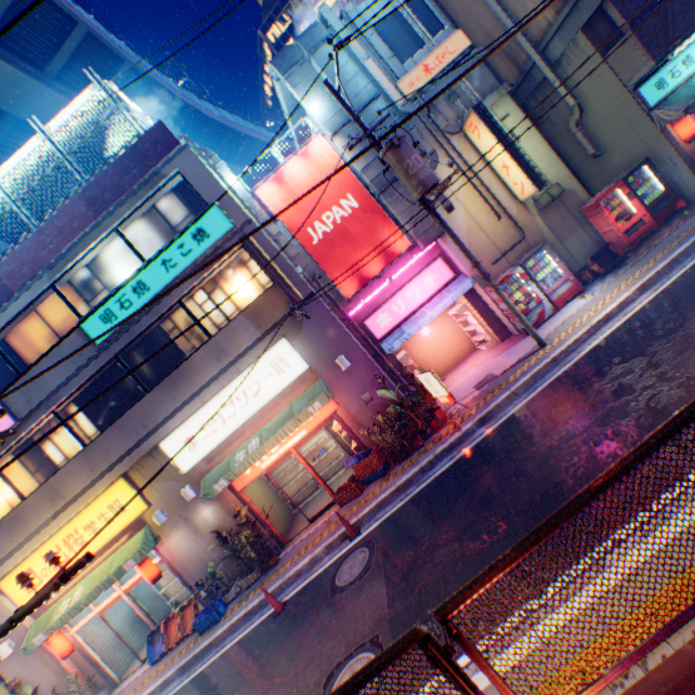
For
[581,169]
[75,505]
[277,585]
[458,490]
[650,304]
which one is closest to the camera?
[458,490]

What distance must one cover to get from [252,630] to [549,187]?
54.3ft

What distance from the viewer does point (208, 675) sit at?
10.3 meters

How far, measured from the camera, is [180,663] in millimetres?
11706

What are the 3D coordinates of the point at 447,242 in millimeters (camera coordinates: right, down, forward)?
(3613, -3778, 14250)

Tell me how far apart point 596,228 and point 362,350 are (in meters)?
9.44

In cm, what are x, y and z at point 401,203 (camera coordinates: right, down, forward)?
(188, -498, 1375)

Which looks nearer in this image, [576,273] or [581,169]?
[576,273]

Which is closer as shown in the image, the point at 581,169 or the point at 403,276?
the point at 403,276

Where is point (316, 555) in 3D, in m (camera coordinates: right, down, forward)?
(-0.86, 5.81, 11.28)

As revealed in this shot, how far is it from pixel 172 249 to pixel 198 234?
0.95 m

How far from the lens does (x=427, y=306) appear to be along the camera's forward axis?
48.4 feet

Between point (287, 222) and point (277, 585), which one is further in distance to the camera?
point (287, 222)

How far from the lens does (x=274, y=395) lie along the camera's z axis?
13.0 metres

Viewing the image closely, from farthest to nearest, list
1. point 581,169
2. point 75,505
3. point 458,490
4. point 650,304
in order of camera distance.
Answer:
1. point 581,169
2. point 75,505
3. point 650,304
4. point 458,490

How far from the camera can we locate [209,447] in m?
13.2

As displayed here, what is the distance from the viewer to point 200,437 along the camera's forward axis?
43.3 feet

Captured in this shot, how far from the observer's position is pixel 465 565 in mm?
6869

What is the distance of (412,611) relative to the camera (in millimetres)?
6867

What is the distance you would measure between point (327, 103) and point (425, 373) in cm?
972

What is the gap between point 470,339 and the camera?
16.9 metres

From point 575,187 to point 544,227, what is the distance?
5.81 feet

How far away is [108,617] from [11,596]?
337 centimetres
